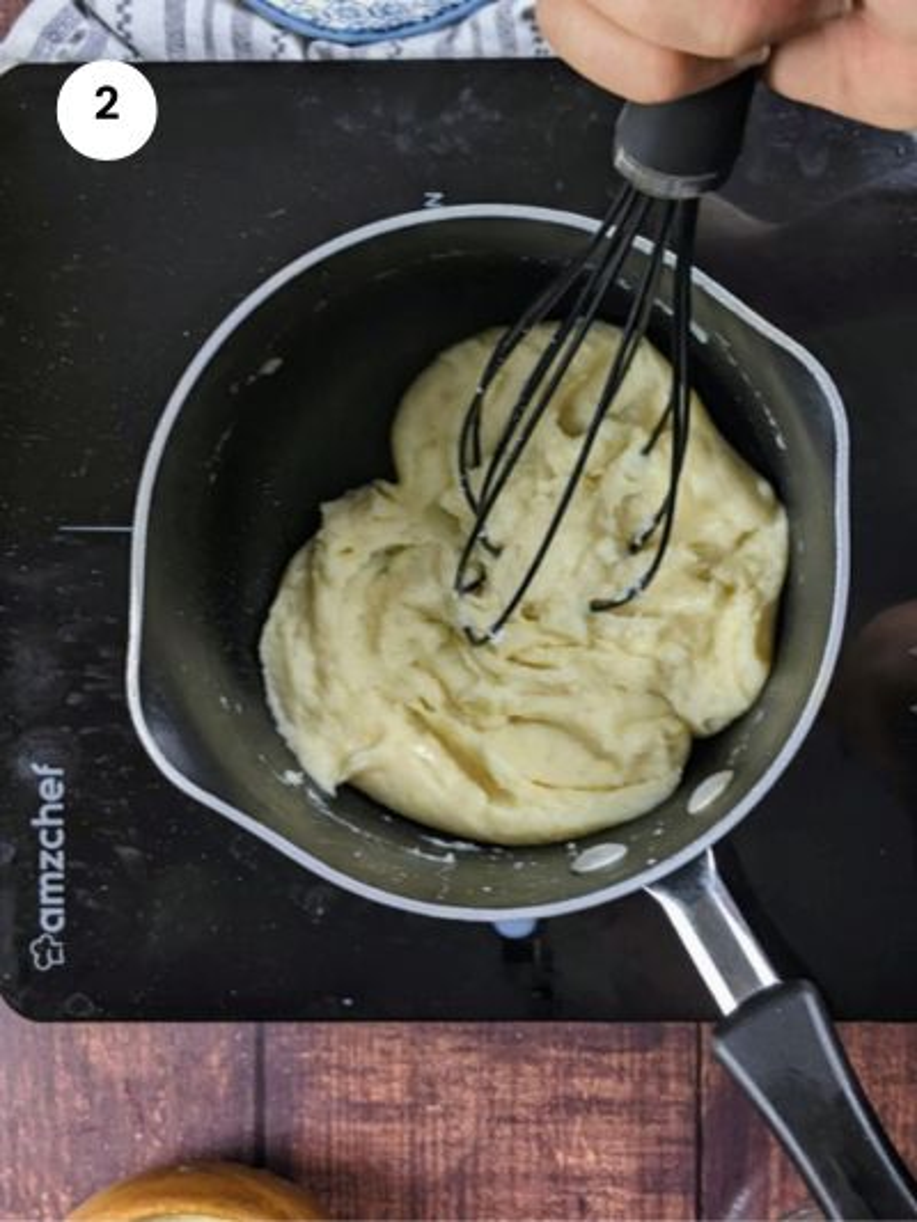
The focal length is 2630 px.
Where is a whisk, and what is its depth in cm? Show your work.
Pixel: (670, 225)
Opposite edges: (482, 643), (743, 74)
Size in the image = sqrt((743 - 482)^2 + (643 - 74)^2) = 626 px
Actual size: about 13.8 cm
Distance = focal length * actual size / size in the image = 2630 * 13.8 / 626 = 58.0 cm
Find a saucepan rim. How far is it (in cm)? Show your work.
Pixel: (299, 851)
Opposite edges: (140, 480), (828, 672)
Size in the image = sqrt((828 - 140)^2 + (672 - 480)^2) = 714 px
Actual size: about 17.3 cm
Distance = focal length * actual size / size in the image = 2630 * 17.3 / 714 = 63.7 cm
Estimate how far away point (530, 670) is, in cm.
67.7
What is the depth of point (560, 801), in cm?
66.9
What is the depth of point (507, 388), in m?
0.672
